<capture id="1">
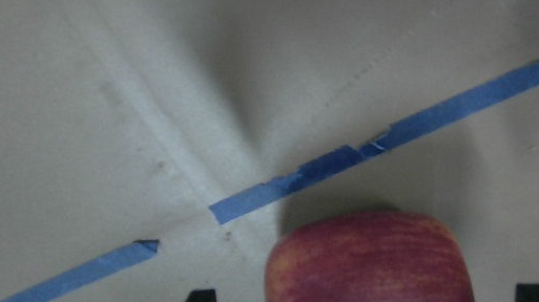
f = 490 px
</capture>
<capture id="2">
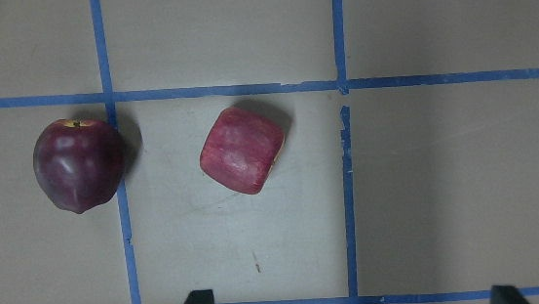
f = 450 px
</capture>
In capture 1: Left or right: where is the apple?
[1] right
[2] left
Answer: [1]
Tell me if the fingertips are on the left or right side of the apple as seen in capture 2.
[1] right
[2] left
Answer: [1]
